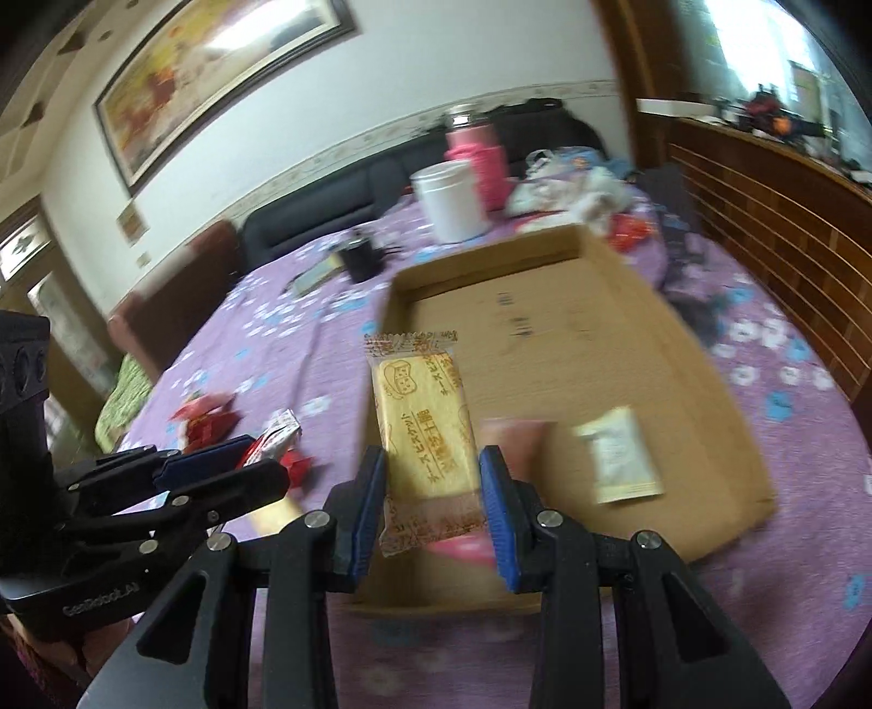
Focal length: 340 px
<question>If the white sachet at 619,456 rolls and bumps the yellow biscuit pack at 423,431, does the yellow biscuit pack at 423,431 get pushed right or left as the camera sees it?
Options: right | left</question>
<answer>left</answer>
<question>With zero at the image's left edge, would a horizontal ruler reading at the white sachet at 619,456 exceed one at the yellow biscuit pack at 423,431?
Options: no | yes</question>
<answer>yes</answer>
